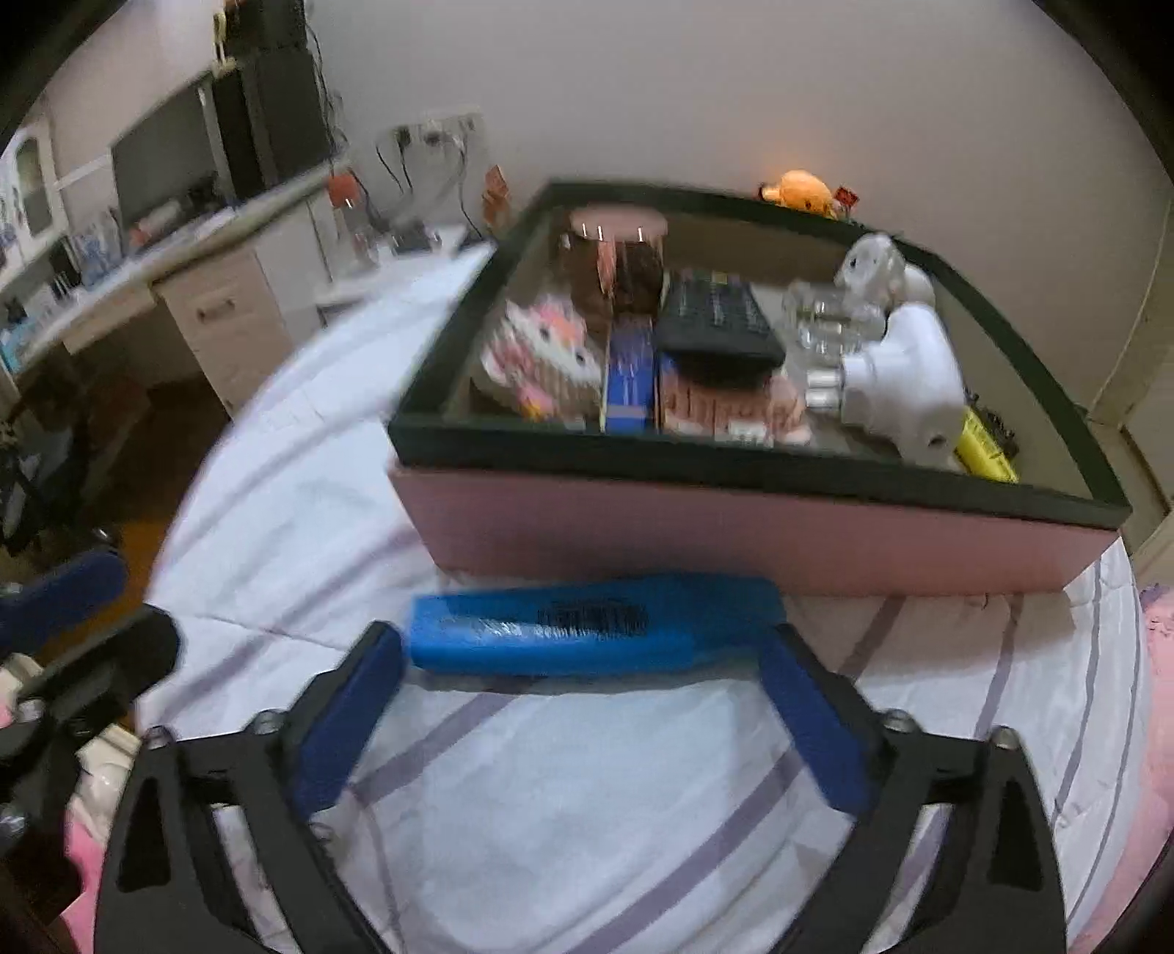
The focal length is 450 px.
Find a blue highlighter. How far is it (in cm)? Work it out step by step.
Pixel: (666, 621)
Edges: (593, 584), (600, 675)
Size in the image = √((600 − 593)² + (675 − 584)²) = 91 px
Actual size ≈ 2.4 cm
Distance from the camera = focal length × actual size ÷ size in the image = 450 × 2.4 ÷ 91 = 11.9 cm
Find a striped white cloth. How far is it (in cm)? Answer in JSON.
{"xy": [552, 816], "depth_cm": 9.2}
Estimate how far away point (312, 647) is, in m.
0.116
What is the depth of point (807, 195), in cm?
80.4
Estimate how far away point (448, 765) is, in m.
0.099
